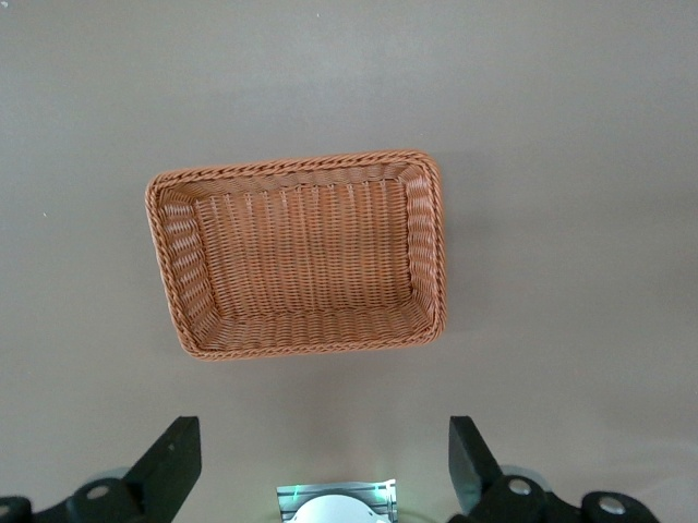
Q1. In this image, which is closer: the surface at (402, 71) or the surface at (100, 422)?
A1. The surface at (402, 71).

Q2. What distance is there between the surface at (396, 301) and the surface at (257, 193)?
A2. 233 millimeters.

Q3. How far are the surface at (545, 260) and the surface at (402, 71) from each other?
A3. 309 millimeters.

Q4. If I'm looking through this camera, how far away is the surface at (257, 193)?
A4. 543 millimeters.

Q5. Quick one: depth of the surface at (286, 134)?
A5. 524 millimeters.

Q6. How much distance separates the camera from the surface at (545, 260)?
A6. 567 millimeters.

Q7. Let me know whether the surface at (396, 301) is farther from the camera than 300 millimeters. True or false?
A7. True.

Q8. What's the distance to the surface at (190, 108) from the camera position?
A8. 516 millimeters.

